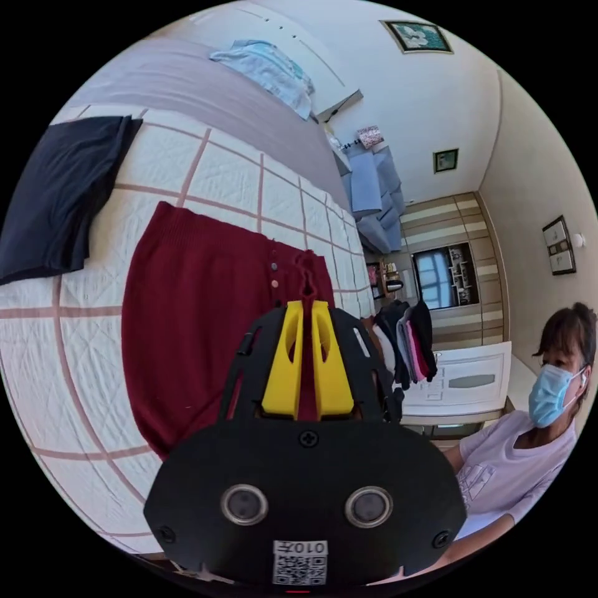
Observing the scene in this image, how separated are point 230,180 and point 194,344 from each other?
12.59 inches

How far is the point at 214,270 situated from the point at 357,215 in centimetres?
172.4

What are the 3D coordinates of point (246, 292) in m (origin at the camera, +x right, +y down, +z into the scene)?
(-0.091, -0.021, 0.282)

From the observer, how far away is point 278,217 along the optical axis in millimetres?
395

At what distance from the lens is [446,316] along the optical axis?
2.735 meters

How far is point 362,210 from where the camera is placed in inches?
57.08

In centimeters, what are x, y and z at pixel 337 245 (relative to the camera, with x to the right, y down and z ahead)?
(14.1, -23.3, 64.6)

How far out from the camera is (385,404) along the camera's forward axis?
6.1 cm

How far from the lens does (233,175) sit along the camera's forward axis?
0.964 feet

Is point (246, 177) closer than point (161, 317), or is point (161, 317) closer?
point (161, 317)

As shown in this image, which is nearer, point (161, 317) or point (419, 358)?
point (161, 317)

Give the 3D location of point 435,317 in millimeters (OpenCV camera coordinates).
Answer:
(2687, 252, 2871)

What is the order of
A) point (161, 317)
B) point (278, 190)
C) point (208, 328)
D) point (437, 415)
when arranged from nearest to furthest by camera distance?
point (161, 317), point (208, 328), point (278, 190), point (437, 415)

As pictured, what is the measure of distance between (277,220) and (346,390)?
16.02 inches

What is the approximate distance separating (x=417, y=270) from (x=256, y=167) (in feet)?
12.132

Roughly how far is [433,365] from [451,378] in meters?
1.601

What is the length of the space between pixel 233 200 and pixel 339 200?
0.664 metres

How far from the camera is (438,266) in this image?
111.02 inches

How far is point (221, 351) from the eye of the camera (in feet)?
0.763

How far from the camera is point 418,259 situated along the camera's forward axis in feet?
9.886

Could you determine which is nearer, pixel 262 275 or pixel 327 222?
pixel 262 275

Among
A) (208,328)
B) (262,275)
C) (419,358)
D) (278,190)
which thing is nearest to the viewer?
(208,328)

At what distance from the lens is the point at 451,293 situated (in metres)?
2.714
